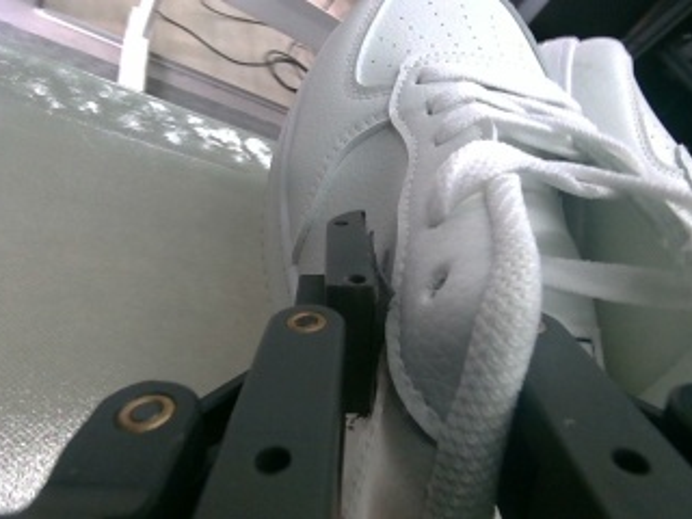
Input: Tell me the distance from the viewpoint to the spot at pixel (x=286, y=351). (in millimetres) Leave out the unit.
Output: 70
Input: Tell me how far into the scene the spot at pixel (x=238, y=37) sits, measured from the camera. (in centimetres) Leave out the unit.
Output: 195.2
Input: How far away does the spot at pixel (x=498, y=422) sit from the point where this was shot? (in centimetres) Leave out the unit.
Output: 6.5
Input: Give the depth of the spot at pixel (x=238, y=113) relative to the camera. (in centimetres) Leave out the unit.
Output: 167.9
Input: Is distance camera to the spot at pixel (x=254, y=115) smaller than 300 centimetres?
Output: Yep
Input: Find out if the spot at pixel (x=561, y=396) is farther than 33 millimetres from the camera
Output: Yep
